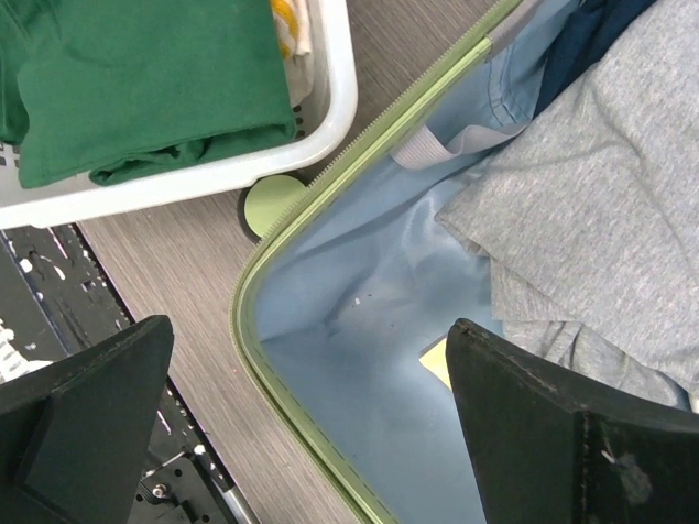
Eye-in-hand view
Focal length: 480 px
The vertical direction in the picture that takes the cloth at (137, 90) to the grey garment at (626, 204) is down.
Moving the grey garment at (626, 204) over to the cloth at (137, 90) requires a horizontal shift in the frame to the left.
